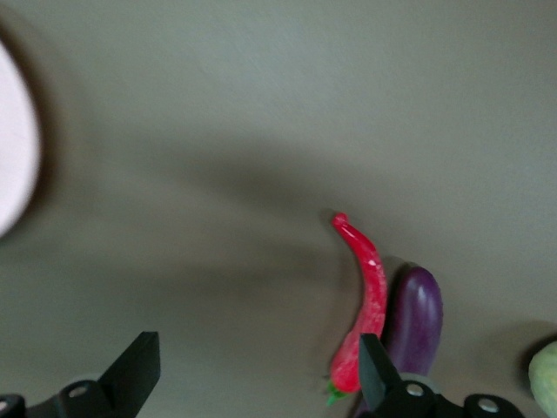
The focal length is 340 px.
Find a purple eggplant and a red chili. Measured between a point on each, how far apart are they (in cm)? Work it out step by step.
Purple eggplant: at (412, 335), depth ≈ 27.5 cm
Red chili: at (345, 380), depth ≈ 29.1 cm
Gap across the image ≈ 6.9 cm
Depth gap = 29.1 - 27.5 = 1.6 cm
Straight-line distance = sqrt(gap across the image^2 + depth gap^2) = sqrt(6.9^2 + 1.6^2) = 7.1 cm
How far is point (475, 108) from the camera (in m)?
0.25
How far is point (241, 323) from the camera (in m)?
0.29
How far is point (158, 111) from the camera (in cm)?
24.4
